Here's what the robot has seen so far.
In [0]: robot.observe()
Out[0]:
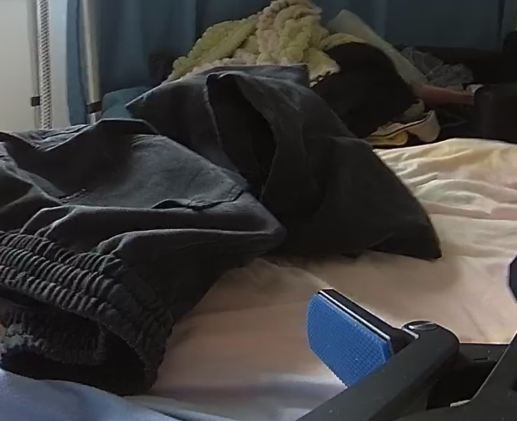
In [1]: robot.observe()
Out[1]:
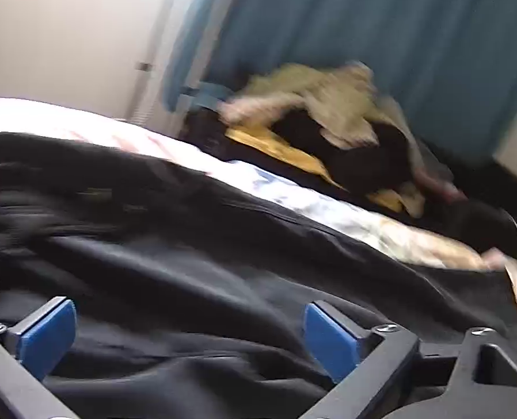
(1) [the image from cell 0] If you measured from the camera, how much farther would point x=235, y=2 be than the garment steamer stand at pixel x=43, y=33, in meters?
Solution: 0.41 m
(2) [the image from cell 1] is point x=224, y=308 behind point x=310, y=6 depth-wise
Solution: No
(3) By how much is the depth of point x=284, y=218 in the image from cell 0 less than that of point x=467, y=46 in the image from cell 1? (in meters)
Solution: 1.22 m
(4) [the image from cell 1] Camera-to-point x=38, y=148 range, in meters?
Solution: 0.38 m
